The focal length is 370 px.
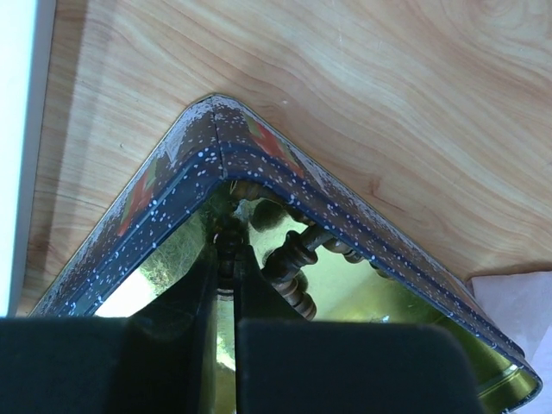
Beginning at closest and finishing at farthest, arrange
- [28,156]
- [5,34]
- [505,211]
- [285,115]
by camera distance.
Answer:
[5,34]
[28,156]
[285,115]
[505,211]

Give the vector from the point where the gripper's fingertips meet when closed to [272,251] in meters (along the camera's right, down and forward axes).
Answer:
(0.017, 0.000, 0.006)

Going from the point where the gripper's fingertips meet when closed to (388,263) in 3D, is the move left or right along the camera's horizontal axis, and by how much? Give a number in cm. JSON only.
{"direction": "right", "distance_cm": 5.2}

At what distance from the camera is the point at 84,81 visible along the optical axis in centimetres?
11.0

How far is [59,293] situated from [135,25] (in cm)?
9.1

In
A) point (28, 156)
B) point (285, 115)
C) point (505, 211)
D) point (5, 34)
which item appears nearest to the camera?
point (5, 34)

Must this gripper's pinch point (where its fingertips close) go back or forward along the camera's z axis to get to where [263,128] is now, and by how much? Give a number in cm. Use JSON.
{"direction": "back", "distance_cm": 3.1}

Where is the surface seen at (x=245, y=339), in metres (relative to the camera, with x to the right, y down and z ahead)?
(-0.003, 0.011, 0.032)

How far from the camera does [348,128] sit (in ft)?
0.450

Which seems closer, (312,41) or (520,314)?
(312,41)

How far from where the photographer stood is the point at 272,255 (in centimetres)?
15.2

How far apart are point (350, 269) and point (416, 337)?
0.465ft

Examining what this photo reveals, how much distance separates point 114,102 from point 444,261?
16.4cm

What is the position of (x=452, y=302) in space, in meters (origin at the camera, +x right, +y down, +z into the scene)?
(0.065, 0.036, 0.144)

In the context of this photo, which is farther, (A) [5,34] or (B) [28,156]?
(B) [28,156]

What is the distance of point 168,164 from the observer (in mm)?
97

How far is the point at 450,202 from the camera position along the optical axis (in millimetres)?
167

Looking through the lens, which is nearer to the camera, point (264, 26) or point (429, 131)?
point (264, 26)

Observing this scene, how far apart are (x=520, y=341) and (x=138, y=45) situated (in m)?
0.215

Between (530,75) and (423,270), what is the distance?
0.080 metres

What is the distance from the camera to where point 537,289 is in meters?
0.196

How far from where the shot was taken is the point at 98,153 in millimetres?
123

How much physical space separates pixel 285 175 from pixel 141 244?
0.041 m

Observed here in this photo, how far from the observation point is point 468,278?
19.8 cm

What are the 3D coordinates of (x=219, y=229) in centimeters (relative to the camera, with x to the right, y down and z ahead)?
(-2.2, 0.9, 14.5)

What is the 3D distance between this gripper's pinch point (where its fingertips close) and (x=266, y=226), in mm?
18

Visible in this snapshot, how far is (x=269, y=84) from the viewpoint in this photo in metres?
0.122
